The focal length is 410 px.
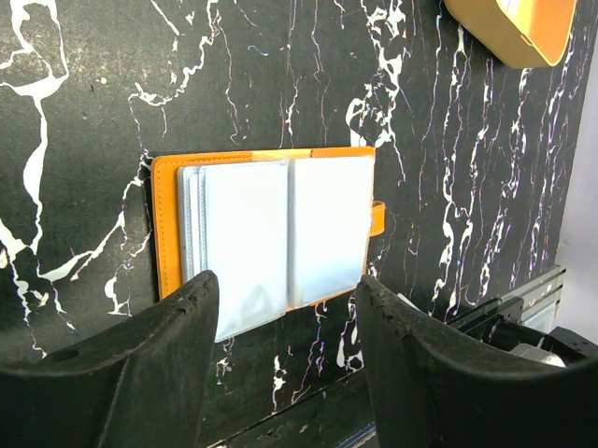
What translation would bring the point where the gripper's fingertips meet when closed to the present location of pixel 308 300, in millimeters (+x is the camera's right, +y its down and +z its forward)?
(11, 30, 112)

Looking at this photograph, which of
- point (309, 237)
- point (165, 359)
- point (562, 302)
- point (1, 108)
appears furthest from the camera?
point (562, 302)

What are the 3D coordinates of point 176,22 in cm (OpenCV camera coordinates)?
(-5.6, -9.2, 18.4)

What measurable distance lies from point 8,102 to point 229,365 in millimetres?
175

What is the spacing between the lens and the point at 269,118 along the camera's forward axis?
22.9 centimetres

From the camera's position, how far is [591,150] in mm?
647

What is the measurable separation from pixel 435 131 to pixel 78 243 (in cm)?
29.2

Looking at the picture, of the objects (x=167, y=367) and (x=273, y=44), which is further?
(x=273, y=44)

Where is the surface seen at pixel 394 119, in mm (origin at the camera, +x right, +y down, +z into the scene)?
(72, -79, 307)

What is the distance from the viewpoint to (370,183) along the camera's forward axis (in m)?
0.272

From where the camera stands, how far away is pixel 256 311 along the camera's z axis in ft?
0.760

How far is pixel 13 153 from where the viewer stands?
0.151 m

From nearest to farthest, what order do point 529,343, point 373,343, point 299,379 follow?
point 373,343
point 299,379
point 529,343

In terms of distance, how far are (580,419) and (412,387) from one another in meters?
0.041

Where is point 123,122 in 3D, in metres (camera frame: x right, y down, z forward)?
(-0.077, -0.045, 0.176)

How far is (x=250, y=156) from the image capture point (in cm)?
22.1

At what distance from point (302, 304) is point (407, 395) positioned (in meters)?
0.181

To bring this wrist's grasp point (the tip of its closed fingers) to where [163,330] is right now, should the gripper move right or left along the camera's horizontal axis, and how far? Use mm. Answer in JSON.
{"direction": "left", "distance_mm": 24}

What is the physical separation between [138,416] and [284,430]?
0.251 meters

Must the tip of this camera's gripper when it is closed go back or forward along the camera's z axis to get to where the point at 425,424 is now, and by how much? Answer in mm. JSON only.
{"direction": "back", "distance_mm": 79}

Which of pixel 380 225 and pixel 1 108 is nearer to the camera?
pixel 1 108

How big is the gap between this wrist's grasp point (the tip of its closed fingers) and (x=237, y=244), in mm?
71

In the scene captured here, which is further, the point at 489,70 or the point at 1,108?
the point at 489,70

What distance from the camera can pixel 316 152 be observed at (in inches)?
9.78

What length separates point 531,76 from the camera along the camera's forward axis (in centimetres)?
46.7

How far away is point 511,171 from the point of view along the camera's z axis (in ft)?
1.564
